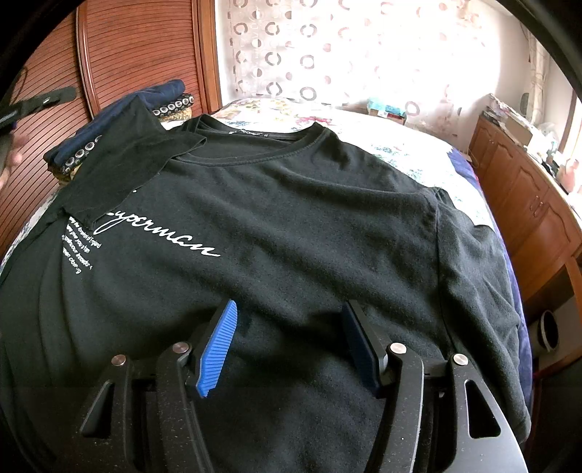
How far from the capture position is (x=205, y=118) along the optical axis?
27.1 cm

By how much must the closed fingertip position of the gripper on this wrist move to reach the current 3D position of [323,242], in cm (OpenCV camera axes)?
(2.1, -4.1, 1.9)

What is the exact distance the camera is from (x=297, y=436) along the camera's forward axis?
0.077m

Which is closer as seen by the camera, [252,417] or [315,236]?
[252,417]

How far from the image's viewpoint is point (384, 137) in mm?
941

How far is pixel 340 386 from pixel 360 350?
3.1cm

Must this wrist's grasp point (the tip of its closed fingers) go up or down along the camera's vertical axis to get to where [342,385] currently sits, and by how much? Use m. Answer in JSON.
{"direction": "down", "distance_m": 0.031}

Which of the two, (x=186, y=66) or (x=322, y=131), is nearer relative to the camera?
(x=322, y=131)

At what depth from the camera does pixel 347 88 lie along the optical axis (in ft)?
4.914

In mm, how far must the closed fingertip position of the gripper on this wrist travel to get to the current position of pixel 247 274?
34

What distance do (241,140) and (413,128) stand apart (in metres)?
1.898

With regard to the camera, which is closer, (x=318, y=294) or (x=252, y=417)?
(x=252, y=417)

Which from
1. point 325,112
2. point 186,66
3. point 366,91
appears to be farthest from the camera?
point 366,91

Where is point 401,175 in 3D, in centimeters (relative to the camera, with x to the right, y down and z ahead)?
(11.8, -7.8, 21.2)

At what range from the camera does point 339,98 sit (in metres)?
1.591

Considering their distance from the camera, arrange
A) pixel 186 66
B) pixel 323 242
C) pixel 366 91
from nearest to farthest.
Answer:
1. pixel 323 242
2. pixel 186 66
3. pixel 366 91

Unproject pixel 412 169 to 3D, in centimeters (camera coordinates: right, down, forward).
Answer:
(48.7, -31.7, 76.7)

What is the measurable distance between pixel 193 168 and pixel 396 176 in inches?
8.07

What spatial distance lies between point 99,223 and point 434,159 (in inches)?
46.42

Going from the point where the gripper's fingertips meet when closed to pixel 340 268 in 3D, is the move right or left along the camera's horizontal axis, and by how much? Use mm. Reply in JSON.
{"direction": "right", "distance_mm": 29}

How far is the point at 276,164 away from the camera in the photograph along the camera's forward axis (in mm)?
205

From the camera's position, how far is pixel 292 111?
3.596 ft

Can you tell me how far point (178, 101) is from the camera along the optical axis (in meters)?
0.299

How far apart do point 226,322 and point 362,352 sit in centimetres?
6.0

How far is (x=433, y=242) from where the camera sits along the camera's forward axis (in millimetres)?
143

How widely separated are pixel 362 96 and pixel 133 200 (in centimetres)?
197.1

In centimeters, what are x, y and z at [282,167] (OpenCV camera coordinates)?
(-0.7, -7.5, 20.1)
